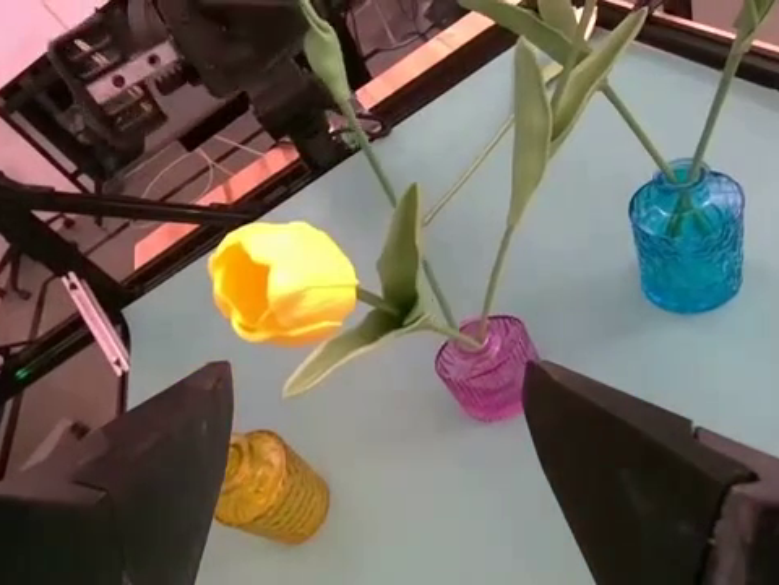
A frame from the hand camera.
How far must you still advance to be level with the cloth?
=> not visible
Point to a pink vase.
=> [489, 366]
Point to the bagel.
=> not in frame
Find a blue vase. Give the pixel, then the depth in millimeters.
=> [688, 236], 329 mm
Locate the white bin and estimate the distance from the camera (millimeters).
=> no white bin in view
